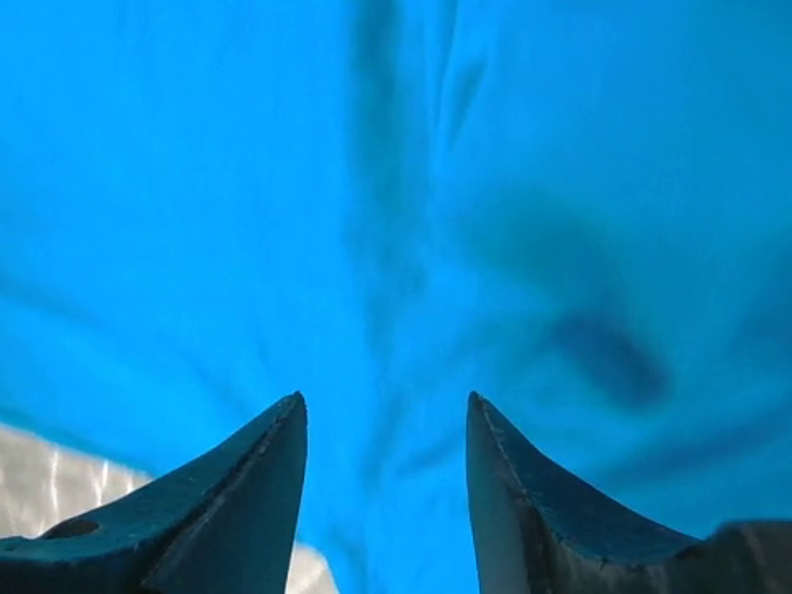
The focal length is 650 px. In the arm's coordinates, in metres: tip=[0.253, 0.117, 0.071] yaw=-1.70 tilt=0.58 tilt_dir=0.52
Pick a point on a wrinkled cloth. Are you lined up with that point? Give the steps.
Wrinkled cloth: at (597, 182)
Spot straight below the gripper: (467, 314)
Offset right in the picture: about 0.036 m
Offset up in the picture: about 0.043 m
Picture right, in the arm's axes = (cos(yaw), sin(yaw)) = (cos(-1.70), sin(-1.70)) = (-0.129, -0.992)
Picture up, in the arm's axes = (-sin(yaw), cos(yaw)) = (0.992, -0.129)
Move = offset right * picture right + offset up * picture up = 0.036 * (-0.129, -0.992) + 0.043 * (0.992, -0.129) = (0.038, -0.041) m
Goal = tip + move = (0.253, 0.117) + (0.038, -0.041) = (0.291, 0.076) m
Length of the move = sqrt(0.038^2 + (-0.041)^2) = 0.056 m
Lined up (within 0.02 m)? 0.056 >= 0.02, so no
